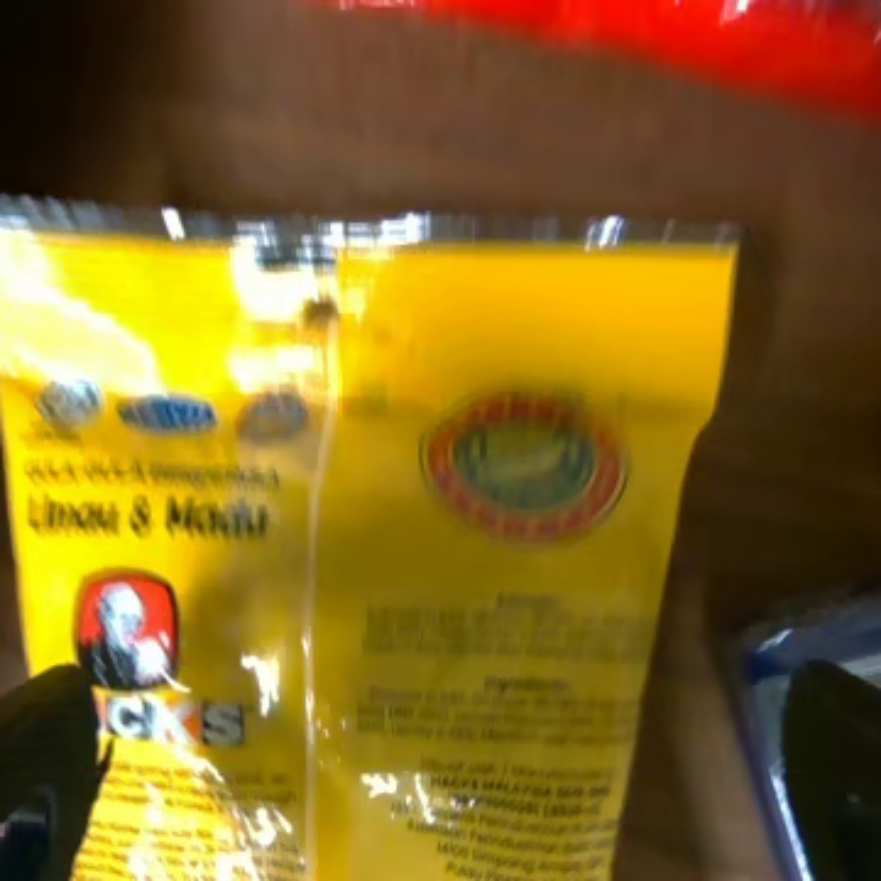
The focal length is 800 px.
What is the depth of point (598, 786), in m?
0.103
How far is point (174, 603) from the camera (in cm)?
11.1
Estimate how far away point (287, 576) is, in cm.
10.9
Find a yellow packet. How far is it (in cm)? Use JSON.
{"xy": [351, 417], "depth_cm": 11.7}
